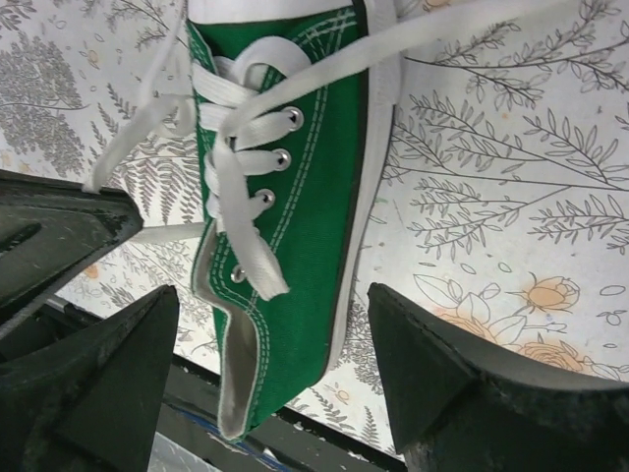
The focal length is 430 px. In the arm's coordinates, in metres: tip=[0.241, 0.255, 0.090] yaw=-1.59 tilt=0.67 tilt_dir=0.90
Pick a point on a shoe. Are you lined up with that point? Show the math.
Shoe: at (292, 100)
Spot straight below the gripper: (343, 227)
Error right in the picture ≈ -0.017 m
Error up in the picture ≈ 0.057 m
Picture right, in the arm's axes = (cos(yaw), sin(yaw)) = (cos(-1.59), sin(-1.59)) = (-0.019, -1.000)
Picture up, in the arm's axes = (-sin(yaw), cos(yaw)) = (1.000, -0.019)
Move = error right × picture right + error up × picture up = -0.017 × (-0.019, -1.000) + 0.057 × (1.000, -0.019) = (0.057, 0.016) m
Goal = tip + move = (0.241, 0.255) + (0.057, 0.016) = (0.298, 0.271) m
Distance to move = √(0.057² + 0.016²) = 0.059 m
Lined up (within 0.02 m)? 0.059 ≥ 0.02, so no
